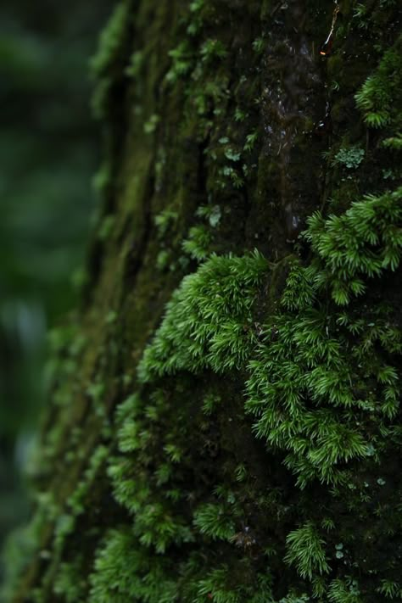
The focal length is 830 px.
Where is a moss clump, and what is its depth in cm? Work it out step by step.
Position in the image: (208, 320)
Edge pixels: (145, 381), (260, 255)
Size in pixels = √((260 − 145)² + (381 − 255)²) = 171 px
True size ≈ 7.0 cm
Distance from the camera = focal length × true size / size in pixels = 830 × 7.0 / 171 = 34.0 cm
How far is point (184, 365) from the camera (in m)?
0.348
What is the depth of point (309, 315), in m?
0.324
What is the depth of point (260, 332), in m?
0.329
